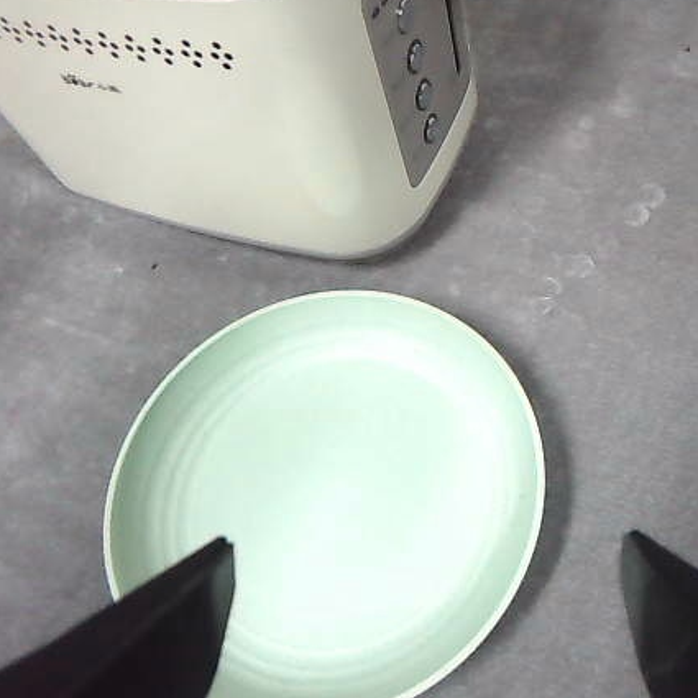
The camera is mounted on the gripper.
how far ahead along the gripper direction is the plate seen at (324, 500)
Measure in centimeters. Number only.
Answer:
20.1
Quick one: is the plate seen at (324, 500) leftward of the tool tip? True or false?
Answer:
true
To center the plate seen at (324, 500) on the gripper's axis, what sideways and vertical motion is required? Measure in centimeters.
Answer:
4.9 left / 10.7 down
